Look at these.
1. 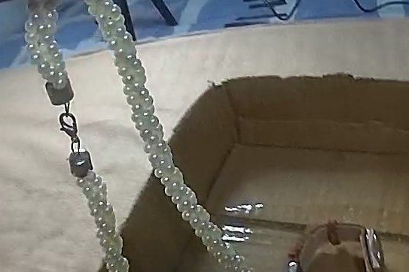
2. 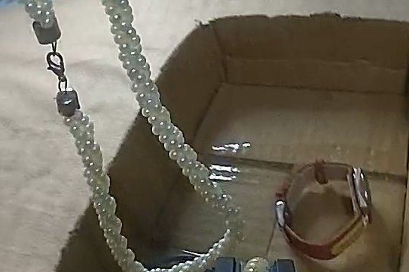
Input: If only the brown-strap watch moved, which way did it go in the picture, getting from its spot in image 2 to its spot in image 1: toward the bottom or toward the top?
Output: toward the bottom
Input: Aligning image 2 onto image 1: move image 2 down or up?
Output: down
